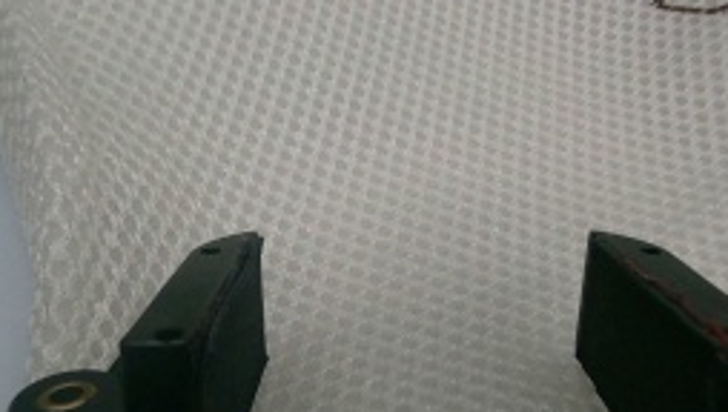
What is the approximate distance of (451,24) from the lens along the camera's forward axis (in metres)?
0.178

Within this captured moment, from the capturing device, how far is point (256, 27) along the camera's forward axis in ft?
0.554

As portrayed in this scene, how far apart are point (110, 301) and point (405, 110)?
0.089 metres

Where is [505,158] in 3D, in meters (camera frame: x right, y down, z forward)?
(0.035, -0.011, 0.154)

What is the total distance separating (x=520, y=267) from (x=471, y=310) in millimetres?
17

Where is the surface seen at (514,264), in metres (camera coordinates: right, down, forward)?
(0.031, 0.012, 0.130)

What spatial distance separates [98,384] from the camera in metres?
0.064

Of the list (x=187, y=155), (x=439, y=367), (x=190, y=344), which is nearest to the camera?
(x=190, y=344)

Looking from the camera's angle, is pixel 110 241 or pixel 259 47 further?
pixel 259 47

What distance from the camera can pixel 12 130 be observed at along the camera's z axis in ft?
0.404

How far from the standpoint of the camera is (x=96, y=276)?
0.342 feet

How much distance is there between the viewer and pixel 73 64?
0.497 feet

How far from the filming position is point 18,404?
6.1cm

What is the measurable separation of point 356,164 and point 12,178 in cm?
7.2

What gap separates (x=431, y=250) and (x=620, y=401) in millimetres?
53

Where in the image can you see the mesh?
(402, 190)

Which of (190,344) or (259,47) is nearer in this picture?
(190,344)

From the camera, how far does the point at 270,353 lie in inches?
4.42
